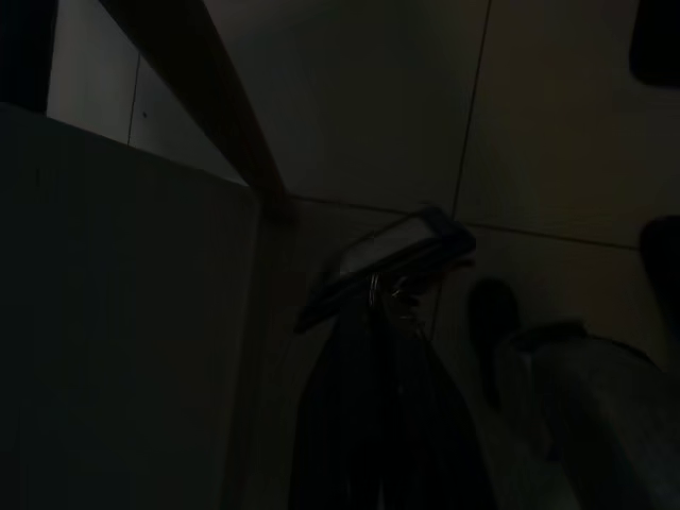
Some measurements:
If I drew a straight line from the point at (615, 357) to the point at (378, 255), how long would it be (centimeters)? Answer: 21.1 cm
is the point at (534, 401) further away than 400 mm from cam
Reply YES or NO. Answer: NO
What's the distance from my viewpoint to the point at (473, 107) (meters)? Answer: 0.632 m
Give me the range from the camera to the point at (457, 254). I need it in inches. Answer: 5.3 in
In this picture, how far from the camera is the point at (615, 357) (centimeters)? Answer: 25.9 cm
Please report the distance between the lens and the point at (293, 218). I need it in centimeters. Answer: 69.0 cm
